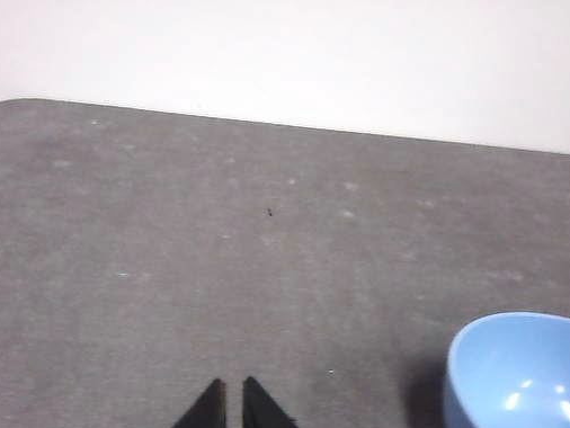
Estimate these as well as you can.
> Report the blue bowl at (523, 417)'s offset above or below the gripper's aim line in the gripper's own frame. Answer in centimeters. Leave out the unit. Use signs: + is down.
10.5
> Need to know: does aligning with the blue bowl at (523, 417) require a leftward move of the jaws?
no
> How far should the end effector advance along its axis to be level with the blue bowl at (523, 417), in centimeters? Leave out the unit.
13.3
